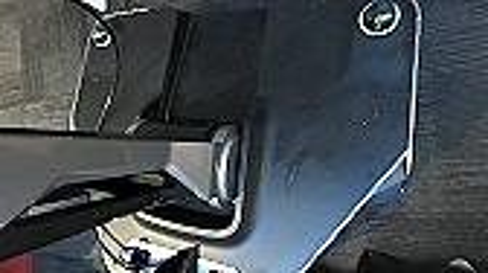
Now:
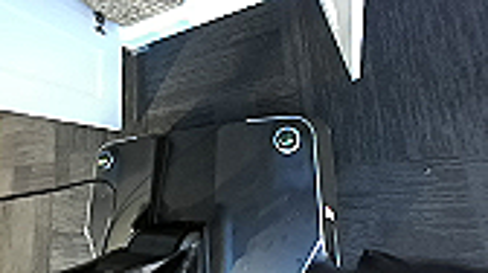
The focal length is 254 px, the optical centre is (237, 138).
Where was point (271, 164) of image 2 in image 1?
[349, 49]
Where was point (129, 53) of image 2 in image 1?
out of view
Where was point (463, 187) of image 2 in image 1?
out of view
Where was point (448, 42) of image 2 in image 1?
out of view
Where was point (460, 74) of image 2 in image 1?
out of view
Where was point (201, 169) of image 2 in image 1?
[236, 58]
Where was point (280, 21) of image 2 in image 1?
out of view
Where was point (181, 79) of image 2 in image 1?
out of view
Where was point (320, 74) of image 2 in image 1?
out of view
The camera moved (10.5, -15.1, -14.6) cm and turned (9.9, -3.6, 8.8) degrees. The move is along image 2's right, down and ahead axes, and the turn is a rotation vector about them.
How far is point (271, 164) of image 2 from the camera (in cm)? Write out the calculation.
Match in image 1: (349, 49)
Lens distortion: small
Corrected for the turn = (349, 49) rotated by (-9.9, 3.6, -8.8) degrees = (351, 77)
Parallax in y = 77 - 164 = -87 px
Pixels from centre = 77 - 138 = -61 px
Depth = (focal length · move down - pixels from centre · move ahead) / parallax = (254 · (-15.1) - (-61) · (-14.6)) / (-87) = (-3835.4 - 890.6) / (-87) = -4726 / (-87) = 54.3 cm
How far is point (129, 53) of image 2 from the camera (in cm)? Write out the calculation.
Match in image 1: out of view, so can't triangulate
Estimated depth ≈ 115.9 cm
